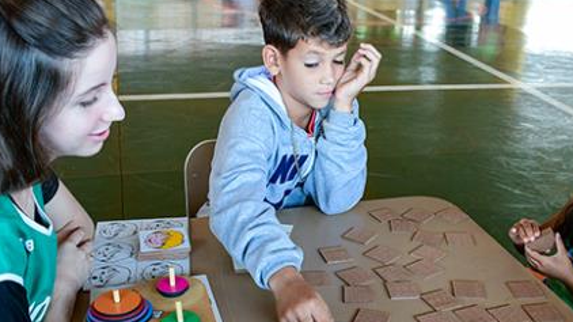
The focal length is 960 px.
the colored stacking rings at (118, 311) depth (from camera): 128 centimetres
